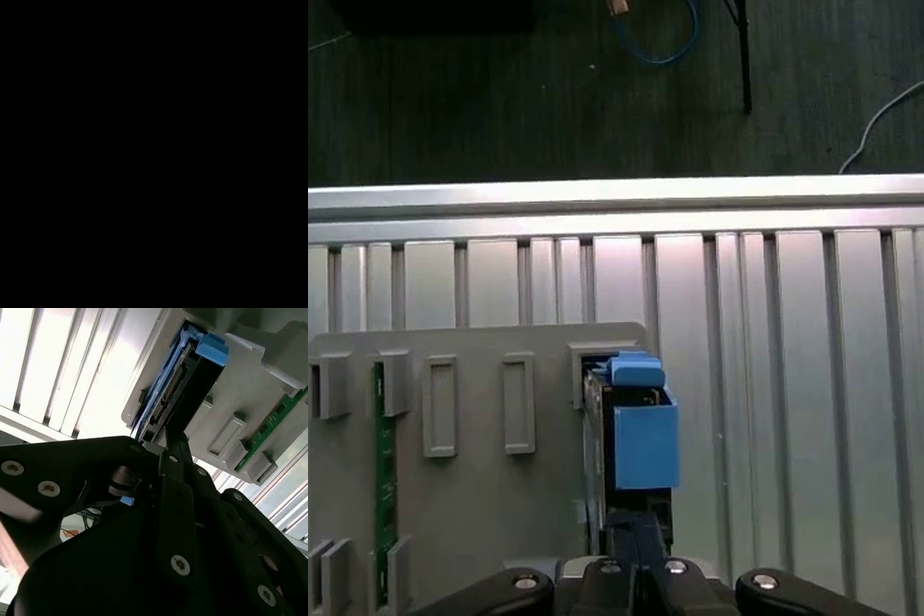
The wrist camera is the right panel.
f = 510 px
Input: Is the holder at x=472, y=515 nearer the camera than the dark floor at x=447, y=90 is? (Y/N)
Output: Y
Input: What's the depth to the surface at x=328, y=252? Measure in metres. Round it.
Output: around 0.31 metres
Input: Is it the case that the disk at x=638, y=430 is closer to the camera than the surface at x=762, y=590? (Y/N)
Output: N
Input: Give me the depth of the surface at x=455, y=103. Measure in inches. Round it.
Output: around 45 inches
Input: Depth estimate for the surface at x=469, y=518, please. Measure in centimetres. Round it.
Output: around 30 centimetres
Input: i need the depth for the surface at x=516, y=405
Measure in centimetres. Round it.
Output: around 30 centimetres
